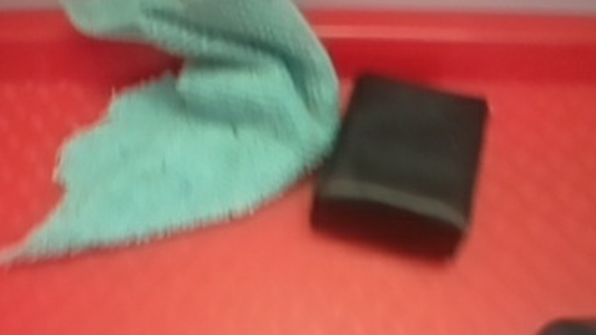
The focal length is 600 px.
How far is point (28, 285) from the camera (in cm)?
16.8
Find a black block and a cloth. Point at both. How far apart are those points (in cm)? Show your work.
Black block: at (404, 165), depth ≈ 16.3 cm
Cloth: at (198, 120), depth ≈ 18.7 cm
Gap in the image plane ≈ 6.2 cm
Depth gap = 18.7 − 16.3 = 2.4 cm
Straight-line distance = √(gap in the image plane² + depth gap²) = √(6.2² + 2.4²) = 6.6 cm
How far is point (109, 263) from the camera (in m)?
0.171
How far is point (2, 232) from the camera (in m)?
0.174
